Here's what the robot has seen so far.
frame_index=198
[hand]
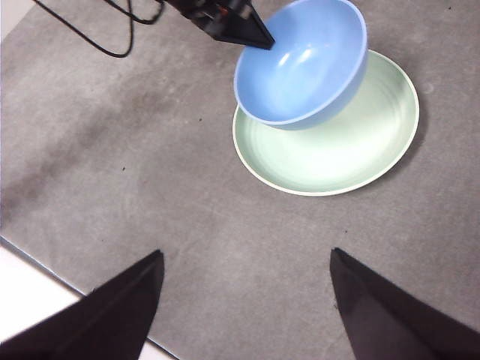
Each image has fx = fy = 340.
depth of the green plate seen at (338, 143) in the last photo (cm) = 37.9
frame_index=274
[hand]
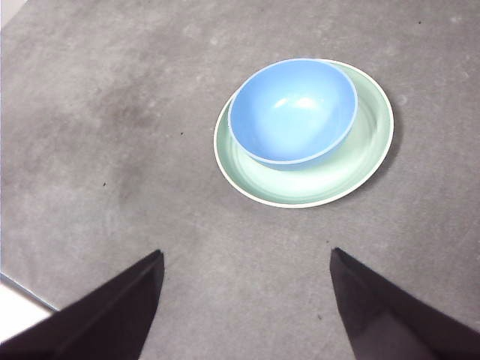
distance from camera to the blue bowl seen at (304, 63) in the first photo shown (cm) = 38.7
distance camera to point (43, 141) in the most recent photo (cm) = 52.3
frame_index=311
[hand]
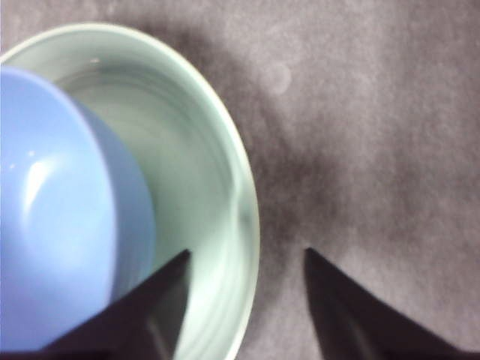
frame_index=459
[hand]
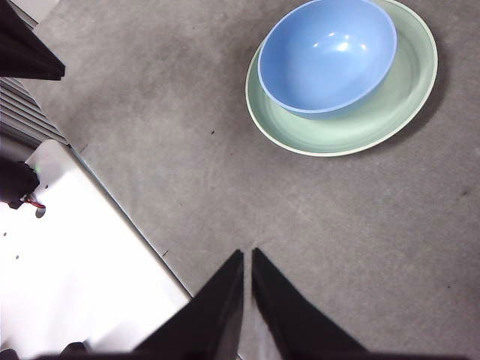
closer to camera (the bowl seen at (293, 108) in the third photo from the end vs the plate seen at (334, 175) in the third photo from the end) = plate
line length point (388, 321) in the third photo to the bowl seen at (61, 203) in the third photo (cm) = 17.2
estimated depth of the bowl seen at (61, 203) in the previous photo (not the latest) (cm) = 18.4
